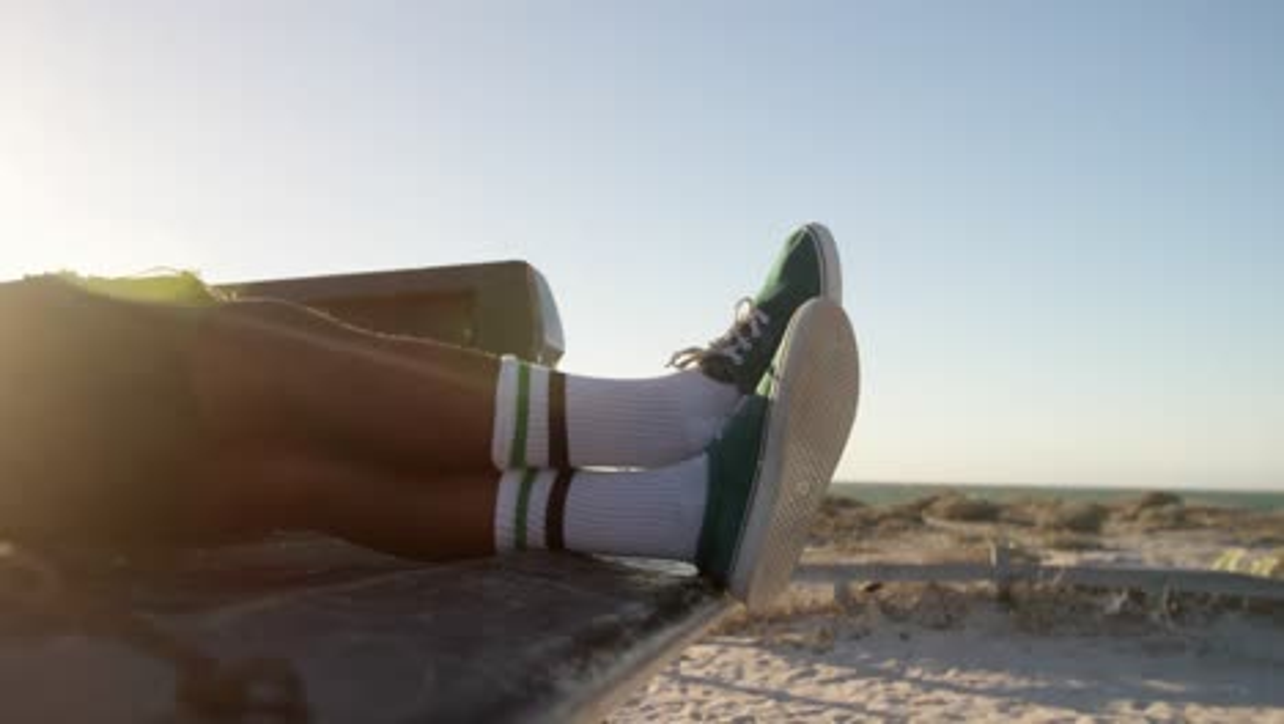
How far from the camera would you say the green sneaker at (780, 456) is in cm? Round it. 131 cm.
What's the distance to the spot at pixel (204, 382) from the camera position in cm? Round it. 127 cm.
How far away does the white sock at (602, 418) sit from the point where this was shot in cm? Round it. 139 cm.
From where this photo was taken, how far away is the spot at pixel (305, 478) in cm? Round it. 137 cm.
